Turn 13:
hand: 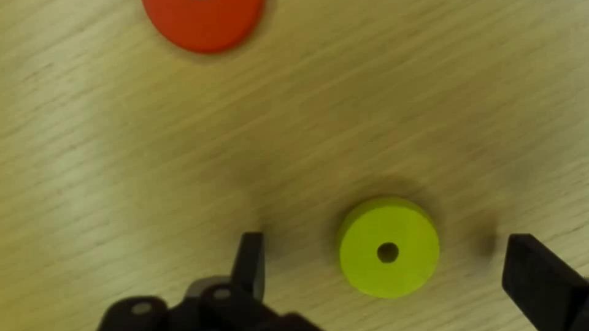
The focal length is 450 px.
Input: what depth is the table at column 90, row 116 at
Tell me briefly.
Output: Looks like 155 millimeters.
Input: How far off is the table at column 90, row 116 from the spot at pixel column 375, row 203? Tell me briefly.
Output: About 101 millimeters.
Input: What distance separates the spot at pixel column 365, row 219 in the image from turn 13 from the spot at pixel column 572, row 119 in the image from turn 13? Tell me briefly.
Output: It comes to 78 millimeters.
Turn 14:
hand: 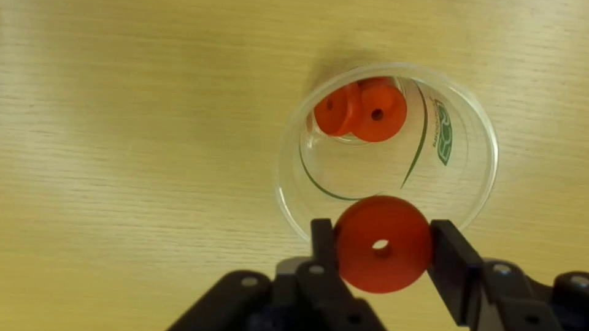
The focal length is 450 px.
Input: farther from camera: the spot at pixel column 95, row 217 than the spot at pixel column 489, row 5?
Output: yes
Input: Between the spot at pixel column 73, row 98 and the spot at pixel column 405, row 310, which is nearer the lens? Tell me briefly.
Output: It looks like the spot at pixel column 73, row 98 is nearer.
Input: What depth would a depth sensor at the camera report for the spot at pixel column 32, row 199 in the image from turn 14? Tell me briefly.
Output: 325 millimeters or so.
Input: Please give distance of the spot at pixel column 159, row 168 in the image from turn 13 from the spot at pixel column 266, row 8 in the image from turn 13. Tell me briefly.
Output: Just about 65 millimeters.
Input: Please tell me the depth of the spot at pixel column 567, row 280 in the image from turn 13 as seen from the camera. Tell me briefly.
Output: Looks like 122 millimeters.
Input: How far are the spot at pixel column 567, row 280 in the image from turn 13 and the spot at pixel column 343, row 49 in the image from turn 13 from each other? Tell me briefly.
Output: Somewhere around 95 millimeters.
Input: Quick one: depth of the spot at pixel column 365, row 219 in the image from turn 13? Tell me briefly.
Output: I'd estimate 152 millimeters.
